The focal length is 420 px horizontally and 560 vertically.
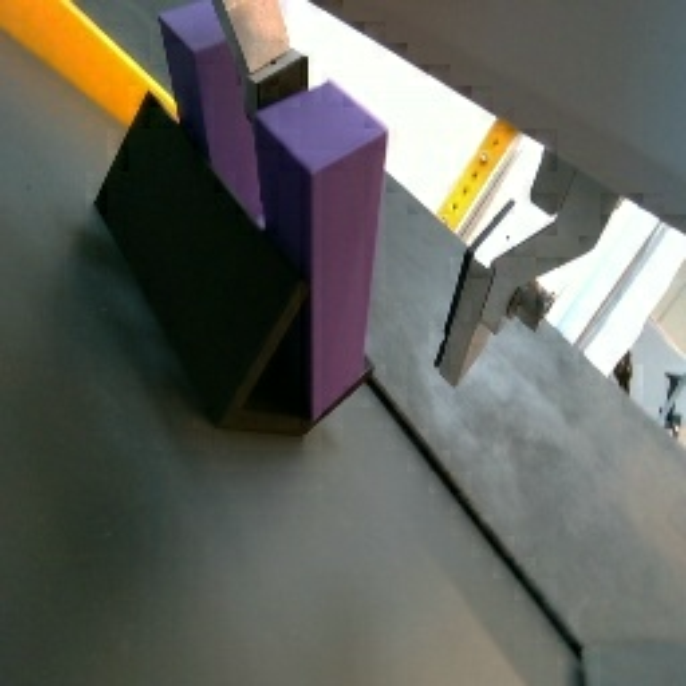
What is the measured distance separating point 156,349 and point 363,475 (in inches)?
4.54

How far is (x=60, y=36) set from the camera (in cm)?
31.1

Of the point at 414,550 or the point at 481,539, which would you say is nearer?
the point at 414,550

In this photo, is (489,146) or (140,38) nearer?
(140,38)

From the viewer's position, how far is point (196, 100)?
0.536 ft

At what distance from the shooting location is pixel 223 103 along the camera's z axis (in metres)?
0.168

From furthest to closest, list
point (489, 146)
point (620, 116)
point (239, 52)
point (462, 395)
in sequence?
1. point (489, 146)
2. point (462, 395)
3. point (239, 52)
4. point (620, 116)

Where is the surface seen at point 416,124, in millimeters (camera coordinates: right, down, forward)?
(117, -238, 598)

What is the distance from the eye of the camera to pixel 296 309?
142 mm

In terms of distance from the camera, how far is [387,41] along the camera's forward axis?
3.16 inches

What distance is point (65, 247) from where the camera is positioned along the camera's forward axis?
6.05 inches

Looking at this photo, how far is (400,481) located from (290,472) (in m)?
0.115

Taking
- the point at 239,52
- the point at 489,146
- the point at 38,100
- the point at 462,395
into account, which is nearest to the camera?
the point at 239,52

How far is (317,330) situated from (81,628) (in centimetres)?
10.5

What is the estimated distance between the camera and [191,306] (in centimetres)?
16.0

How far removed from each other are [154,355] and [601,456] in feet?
1.199

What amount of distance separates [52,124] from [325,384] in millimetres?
193

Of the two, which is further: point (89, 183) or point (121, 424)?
point (89, 183)

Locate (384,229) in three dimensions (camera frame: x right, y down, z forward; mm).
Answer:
(57, -101, 482)

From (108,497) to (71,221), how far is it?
0.116 m

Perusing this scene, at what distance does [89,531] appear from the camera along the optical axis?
8.4 centimetres

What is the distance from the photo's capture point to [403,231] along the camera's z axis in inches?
19.06

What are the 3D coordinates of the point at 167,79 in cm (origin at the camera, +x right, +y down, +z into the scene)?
(-19.7, -23.6, 49.0)
